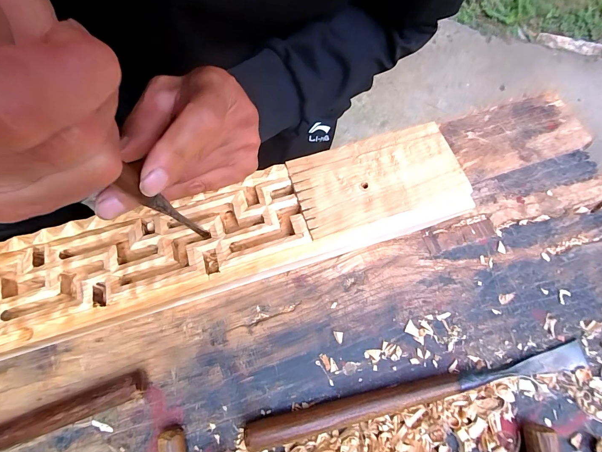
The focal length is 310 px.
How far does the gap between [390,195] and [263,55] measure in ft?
0.57

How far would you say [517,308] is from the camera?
0.25 metres

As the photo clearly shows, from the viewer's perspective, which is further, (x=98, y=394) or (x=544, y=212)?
(x=544, y=212)

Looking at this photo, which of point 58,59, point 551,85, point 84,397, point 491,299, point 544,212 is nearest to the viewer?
point 58,59

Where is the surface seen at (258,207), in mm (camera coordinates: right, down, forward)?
(-33, -14, 242)

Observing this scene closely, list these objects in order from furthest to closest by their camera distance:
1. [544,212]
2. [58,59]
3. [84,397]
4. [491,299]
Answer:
[544,212]
[491,299]
[84,397]
[58,59]

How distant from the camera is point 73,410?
7.77 inches

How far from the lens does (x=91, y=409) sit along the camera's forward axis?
0.651 ft

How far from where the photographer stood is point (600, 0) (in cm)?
104.2

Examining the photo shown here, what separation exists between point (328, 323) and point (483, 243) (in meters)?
0.15

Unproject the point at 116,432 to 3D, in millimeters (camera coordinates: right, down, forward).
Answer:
(-129, 145, 211)

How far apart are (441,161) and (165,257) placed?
0.761ft

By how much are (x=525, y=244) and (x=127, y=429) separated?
0.34 m

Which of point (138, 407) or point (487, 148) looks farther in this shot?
point (487, 148)

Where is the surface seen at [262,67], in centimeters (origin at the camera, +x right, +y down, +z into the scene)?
(-3.7, -15.1, 29.7)

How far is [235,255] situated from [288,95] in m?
0.17

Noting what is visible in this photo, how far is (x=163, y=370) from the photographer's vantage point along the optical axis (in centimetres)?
22.5

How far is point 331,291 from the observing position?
24.7 centimetres

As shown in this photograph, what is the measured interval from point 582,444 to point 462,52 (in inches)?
40.64

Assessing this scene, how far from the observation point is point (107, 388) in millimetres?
204

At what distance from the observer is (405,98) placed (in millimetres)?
888

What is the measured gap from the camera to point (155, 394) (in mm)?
219
